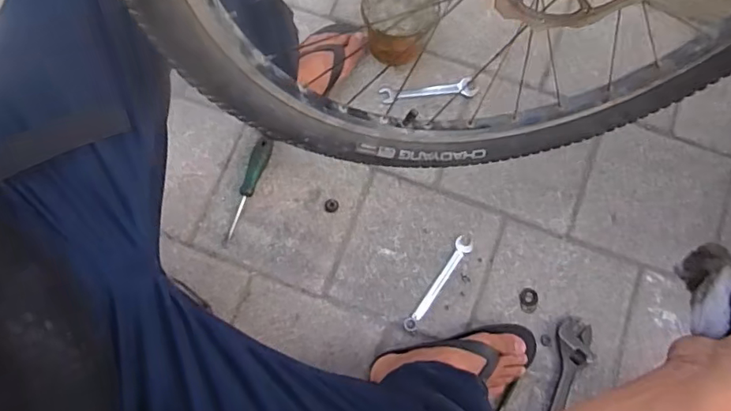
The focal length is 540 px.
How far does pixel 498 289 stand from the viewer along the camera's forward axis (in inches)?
35.91

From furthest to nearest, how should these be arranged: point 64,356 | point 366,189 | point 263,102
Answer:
point 366,189, point 263,102, point 64,356

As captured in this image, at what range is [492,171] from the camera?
949 millimetres

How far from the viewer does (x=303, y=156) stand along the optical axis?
37.38 inches

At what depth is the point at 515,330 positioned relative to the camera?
0.859m

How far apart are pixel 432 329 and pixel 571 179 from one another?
363 mm

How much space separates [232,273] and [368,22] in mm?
483

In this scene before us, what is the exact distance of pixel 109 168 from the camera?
1.652ft

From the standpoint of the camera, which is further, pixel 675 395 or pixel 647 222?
pixel 647 222

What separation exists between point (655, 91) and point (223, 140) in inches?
27.06

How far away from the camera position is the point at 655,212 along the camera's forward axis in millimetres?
958

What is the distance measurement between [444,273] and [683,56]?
19.23 inches

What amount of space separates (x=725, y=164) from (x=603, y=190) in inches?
10.18

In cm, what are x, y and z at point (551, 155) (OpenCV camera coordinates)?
(33.3, -9.0, 95.8)

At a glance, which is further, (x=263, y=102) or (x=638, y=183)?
(x=638, y=183)

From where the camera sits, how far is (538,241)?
93.8 cm

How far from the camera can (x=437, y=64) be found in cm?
100.8

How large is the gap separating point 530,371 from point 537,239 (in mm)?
225

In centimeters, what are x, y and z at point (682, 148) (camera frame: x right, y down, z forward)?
(58.8, -10.6, 99.2)

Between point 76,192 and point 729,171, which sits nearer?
point 76,192

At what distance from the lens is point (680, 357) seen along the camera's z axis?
36.2 centimetres

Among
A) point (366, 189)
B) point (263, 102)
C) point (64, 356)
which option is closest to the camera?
point (64, 356)

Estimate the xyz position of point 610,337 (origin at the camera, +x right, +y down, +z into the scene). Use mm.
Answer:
(411, 221, 898)
